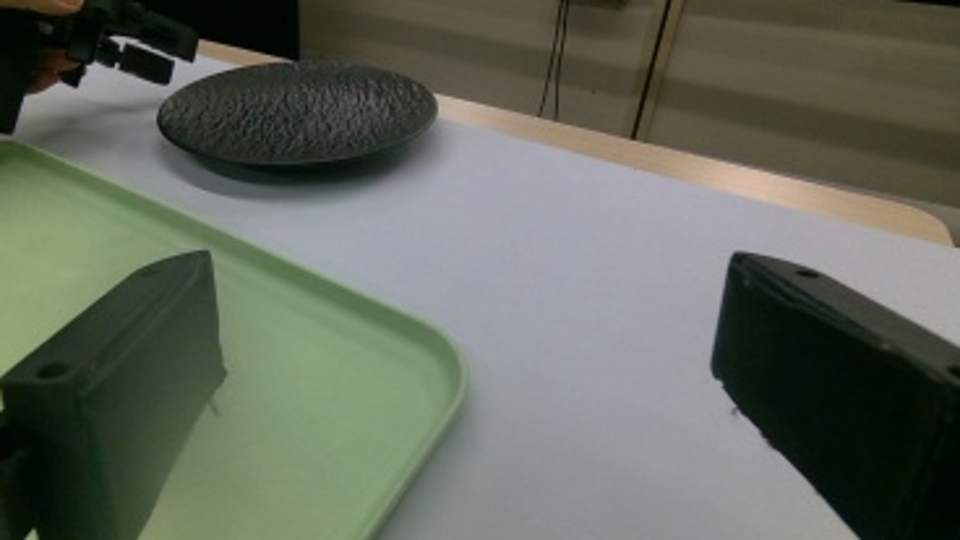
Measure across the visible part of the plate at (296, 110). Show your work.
True size ≈ 20.6 cm
Edges: (157, 113), (436, 113)
Size in pixels = 436 - 157 = 279 px
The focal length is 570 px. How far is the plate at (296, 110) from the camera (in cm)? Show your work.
Distance = focal length · true size / size in pixels = 570 · 20.6 / 279 = 42.1 cm
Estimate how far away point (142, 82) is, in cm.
52.7
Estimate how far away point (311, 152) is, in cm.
40.6
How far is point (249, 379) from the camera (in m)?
0.235
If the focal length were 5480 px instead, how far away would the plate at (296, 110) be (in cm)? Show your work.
Distance = focal length · true size / size in pixels = 5480 · 20.6 / 279 = 404.6 cm
